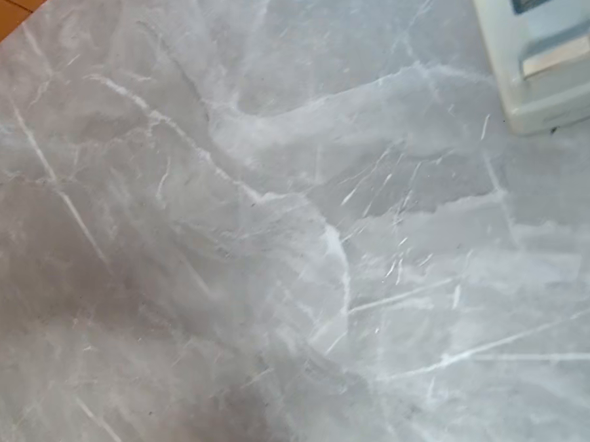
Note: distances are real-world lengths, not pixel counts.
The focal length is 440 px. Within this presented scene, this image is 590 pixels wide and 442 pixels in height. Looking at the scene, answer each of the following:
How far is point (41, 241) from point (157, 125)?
8.04 inches

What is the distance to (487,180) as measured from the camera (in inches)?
8.71

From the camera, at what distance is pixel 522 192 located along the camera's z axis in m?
0.210

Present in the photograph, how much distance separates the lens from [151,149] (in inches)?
15.82

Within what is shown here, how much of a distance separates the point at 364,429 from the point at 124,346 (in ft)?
0.775

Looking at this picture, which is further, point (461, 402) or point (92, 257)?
point (92, 257)

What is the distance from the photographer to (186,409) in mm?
333

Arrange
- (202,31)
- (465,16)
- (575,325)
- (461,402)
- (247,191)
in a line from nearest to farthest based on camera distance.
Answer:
(575,325)
(461,402)
(465,16)
(247,191)
(202,31)

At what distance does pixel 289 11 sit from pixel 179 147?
0.135 meters

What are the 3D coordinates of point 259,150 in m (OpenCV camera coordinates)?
(-0.024, -0.047, 0.323)

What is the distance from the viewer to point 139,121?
0.418 m

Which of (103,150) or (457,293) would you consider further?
(103,150)

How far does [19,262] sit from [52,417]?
6.74 inches

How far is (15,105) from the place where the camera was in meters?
0.582

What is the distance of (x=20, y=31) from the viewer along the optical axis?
60.0cm

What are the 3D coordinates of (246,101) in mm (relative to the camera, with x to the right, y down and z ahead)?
(-35, -82, 338)

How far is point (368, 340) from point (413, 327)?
0.029 metres

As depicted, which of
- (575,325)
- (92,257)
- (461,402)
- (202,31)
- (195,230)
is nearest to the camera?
(575,325)

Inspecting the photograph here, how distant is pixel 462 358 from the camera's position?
216mm

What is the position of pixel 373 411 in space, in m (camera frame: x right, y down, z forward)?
(0.045, 0.101, 0.242)

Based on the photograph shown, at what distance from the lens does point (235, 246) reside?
1.065 ft

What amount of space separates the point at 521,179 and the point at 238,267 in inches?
7.62

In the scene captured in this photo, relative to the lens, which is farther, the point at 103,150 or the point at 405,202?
the point at 103,150
